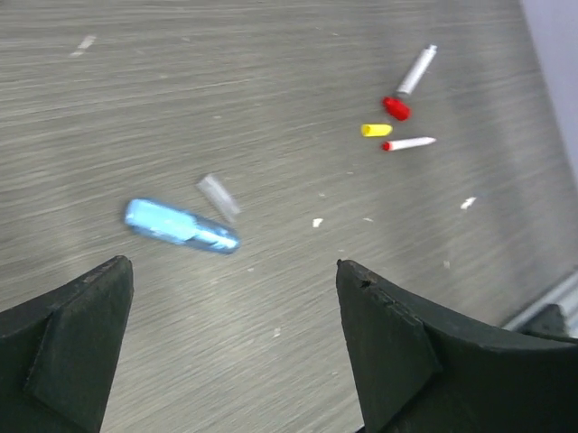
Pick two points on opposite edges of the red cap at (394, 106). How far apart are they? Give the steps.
Physical size: about 3.3 cm
Opposite edges: (385, 97), (406, 118)
Size in the image = sqrt((406 - 385)^2 + (118 - 97)^2) = 30 px
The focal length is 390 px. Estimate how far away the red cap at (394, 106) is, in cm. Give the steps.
Depth = focal length * physical size / size in the image = 390 * 3.3 / 30 = 42.9 cm
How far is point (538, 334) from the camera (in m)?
0.475
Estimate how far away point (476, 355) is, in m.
0.062
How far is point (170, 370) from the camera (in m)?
0.283
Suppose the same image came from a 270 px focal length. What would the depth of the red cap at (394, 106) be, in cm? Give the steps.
Depth = focal length * physical size / size in the image = 270 * 3.3 / 30 = 29.7 cm
